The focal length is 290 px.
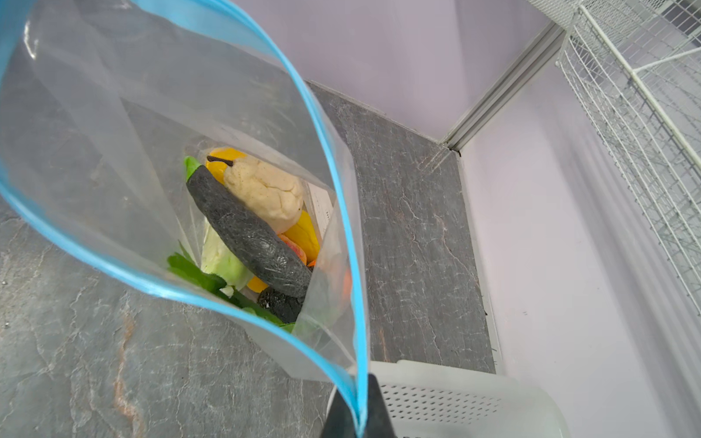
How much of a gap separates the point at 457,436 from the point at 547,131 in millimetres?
466

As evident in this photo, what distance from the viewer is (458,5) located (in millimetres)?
509

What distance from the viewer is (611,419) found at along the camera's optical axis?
1.061 ft

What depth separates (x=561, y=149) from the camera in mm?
475

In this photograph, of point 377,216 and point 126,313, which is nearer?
point 126,313

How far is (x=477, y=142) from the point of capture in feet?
2.16

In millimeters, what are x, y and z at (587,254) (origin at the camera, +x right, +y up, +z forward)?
(324, -45, 397)

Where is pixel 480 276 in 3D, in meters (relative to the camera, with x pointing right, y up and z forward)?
(0.226, -0.093, 0.507)

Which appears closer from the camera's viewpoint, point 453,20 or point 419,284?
point 419,284

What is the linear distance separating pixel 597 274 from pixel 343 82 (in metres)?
0.54

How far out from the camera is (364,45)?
570 mm

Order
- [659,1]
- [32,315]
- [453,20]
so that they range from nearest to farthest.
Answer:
[32,315], [659,1], [453,20]

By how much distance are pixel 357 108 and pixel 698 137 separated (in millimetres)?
472

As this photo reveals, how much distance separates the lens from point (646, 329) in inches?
12.66

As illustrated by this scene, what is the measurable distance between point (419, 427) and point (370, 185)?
12.76 inches

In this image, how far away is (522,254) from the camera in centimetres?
48.0

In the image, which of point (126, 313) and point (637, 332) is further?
point (637, 332)

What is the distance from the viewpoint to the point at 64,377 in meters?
0.24

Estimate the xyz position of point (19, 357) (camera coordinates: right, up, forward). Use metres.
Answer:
(-0.259, -0.102, 0.234)

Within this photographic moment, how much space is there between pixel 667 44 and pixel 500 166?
0.26 meters

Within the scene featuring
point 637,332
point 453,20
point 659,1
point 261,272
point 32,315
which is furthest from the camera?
point 453,20

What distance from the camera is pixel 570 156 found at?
456 millimetres

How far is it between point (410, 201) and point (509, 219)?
180mm
